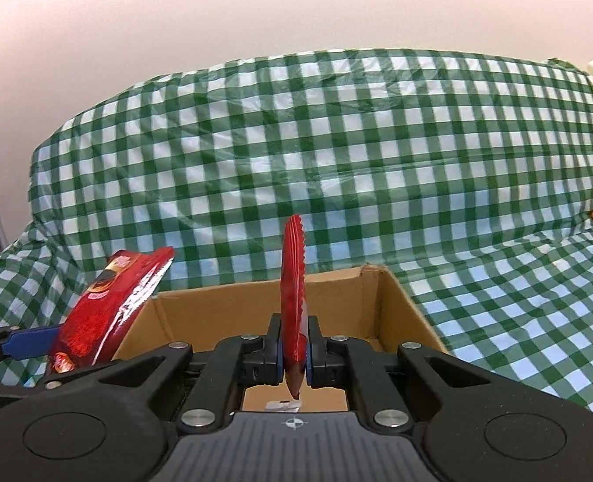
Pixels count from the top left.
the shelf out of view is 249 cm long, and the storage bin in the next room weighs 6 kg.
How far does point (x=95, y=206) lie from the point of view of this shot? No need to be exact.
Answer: 0.57 meters.
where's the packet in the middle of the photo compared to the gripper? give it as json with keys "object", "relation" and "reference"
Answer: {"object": "red packet", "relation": "between", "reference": "the black gripper's fingers"}
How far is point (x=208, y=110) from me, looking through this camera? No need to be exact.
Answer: 0.55 meters.
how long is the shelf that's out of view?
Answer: 249 cm
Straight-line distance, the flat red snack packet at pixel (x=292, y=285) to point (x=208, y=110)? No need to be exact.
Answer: 0.54 meters.
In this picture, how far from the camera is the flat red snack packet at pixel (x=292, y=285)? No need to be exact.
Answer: 0.10 meters.
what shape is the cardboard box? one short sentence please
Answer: it looks like a rectangular box with an open top.
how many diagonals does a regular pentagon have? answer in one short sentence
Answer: a regular pentagon has five diagonals.
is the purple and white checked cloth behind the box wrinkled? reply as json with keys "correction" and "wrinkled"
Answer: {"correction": "the checked cloth is green and white, not purple and white", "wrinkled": true}
